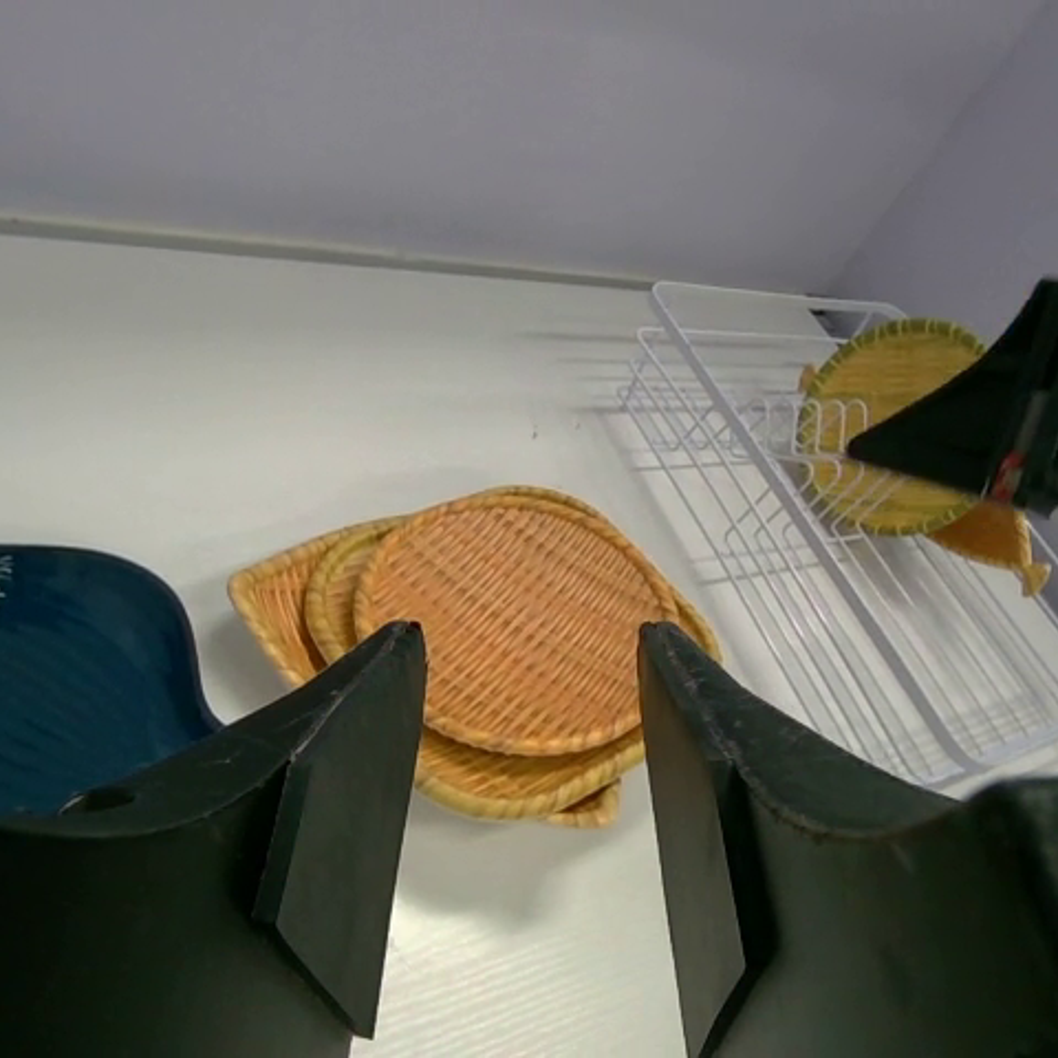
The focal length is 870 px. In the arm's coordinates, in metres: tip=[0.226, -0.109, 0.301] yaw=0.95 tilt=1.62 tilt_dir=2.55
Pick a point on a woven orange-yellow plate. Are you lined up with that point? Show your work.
Woven orange-yellow plate: pixel (527, 594)
Going straight down, the gripper lands at: (274, 1025)
Offset right in the picture ≈ 0.083 m
Offset up in the picture ≈ 0.208 m
Picture right, in the arm's axes = (cos(yaw), sin(yaw)) = (cos(0.95), sin(0.95)) = (0.582, 0.813)
Picture up, in the arm's axes = (-sin(yaw), cos(yaw)) = (-0.813, 0.582)
Move = offset right × picture right + offset up × picture up = 0.083 × (0.582, 0.813) + 0.208 × (-0.813, 0.582) = (-0.121, 0.189) m
Goal = tip + move = (0.226, -0.109) + (-0.121, 0.189) = (0.105, 0.080) m
Length of the move = √((-0.121)² + 0.189²) = 0.224 m
Lined up (within 0.02 m)? 0.224 ≥ 0.02, so no
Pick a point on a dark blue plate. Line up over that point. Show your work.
Dark blue plate: pixel (23, 677)
Going straight down, the gripper lands at: (274, 1025)
Offset right in the picture ≈ -0.137 m
Offset up in the picture ≈ 0.118 m
Picture right, in the arm's axes = (cos(yaw), sin(yaw)) = (cos(0.95), sin(0.95)) = (0.582, 0.813)
Picture up, in the arm's axes = (-sin(yaw), cos(yaw)) = (-0.813, 0.582)
Move = offset right × picture right + offset up × picture up = -0.137 × (0.582, 0.813) + 0.118 × (-0.813, 0.582) = (-0.176, -0.043) m
Goal = tip + move = (0.226, -0.109) + (-0.176, -0.043) = (0.050, -0.152) m
Length of the move = √((-0.176)² + (-0.043)²) = 0.181 m
Already lined up (within 0.02 m)? 0.181 ≥ 0.02, so no
